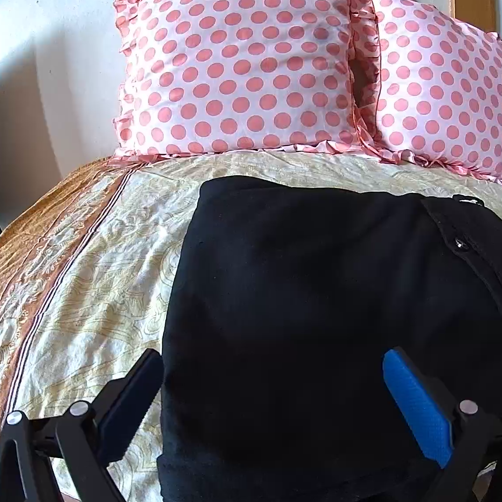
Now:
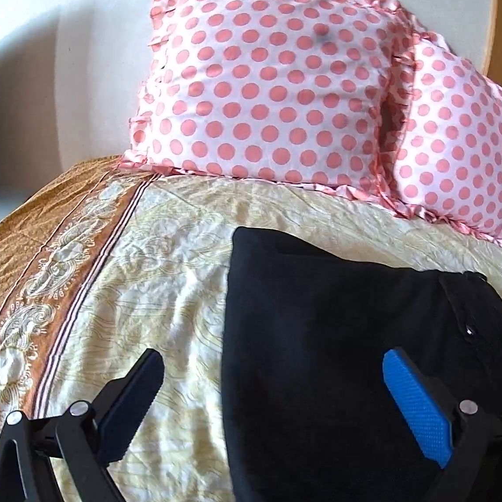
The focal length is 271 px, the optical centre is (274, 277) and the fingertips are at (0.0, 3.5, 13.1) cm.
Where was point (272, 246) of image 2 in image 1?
[231, 186]
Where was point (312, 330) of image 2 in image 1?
[261, 251]
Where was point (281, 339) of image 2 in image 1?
[229, 264]
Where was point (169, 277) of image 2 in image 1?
[144, 237]
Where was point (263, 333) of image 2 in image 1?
[213, 261]
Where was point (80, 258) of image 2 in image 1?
[70, 238]
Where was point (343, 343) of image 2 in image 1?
[296, 262]
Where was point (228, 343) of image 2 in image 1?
[181, 276]
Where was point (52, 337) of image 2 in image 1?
[41, 302]
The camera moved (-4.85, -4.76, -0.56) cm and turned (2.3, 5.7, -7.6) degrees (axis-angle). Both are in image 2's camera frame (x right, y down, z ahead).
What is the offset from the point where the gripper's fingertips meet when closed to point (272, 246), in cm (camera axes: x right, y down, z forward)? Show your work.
Match in image 1: (231, 186)
Lens distortion: small
Corrected for the turn = (231, 186) rotated by (-2.3, -5.7, 7.6) degrees = (216, 190)
Shift in x = 216 - 272 = -56 px
Pixels from centre = 216 - 274 = -58 px
Depth = (focal length · move right - pixels from centre · move ahead) / shift = (271 · (-4.85) - (-58) · (-0.56)) / (-56) = (-1314.35 - 32.48) / (-56) = -1346.83 / (-56) = 24.1 cm
Right of the camera = (x - centre x) · depth / focal length = (272 - 274) · 24.1 / 271 = -0.2 cm
Down from the camera = (y - centre y) · depth / focal length = (246 - 277) · 24.1 / 271 = -2.8 cm
From the fingertips = (right, down, depth) - fingertips = (-0.2, -2.8, 24.1) - (0.0, 3.5, 13.1) = (-0.2, -6.3, 11.0) cm
Between the fingers? no
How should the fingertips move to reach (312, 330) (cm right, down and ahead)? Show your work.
Match in image 1: (261, 251)
Lens distortion: small
Corrected for the turn = (261, 251) rotated by (-2.3, -5.7, 7.6) degrees = (237, 258)
Shift in x = 237 - 312 = -75 px
Pixels from centre = 237 - 274 = -37 px
Depth = (focal length · move right - pixels from centre · move ahead) / shift = (271 · (-4.85) - (-37) · (-0.56)) / (-75) = (-1314.35 - 20.72) / (-75) = -1335.07 / (-75) = 17.8 cm
Right of the camera = (x - centre x) · depth / focal length = (312 - 274) · 17.8 / 271 = 2.5 cm
Down from the camera = (y - centre y) · depth / focal length = (330 - 277) · 17.8 / 271 = 3.5 cm
From the fingertips = (right, down, depth) - fingertips = (2.5, 3.5, 17.8) - (0.0, 3.5, 13.1) = (2.5, 0.0, 4.7) cm
Between the fingers? no
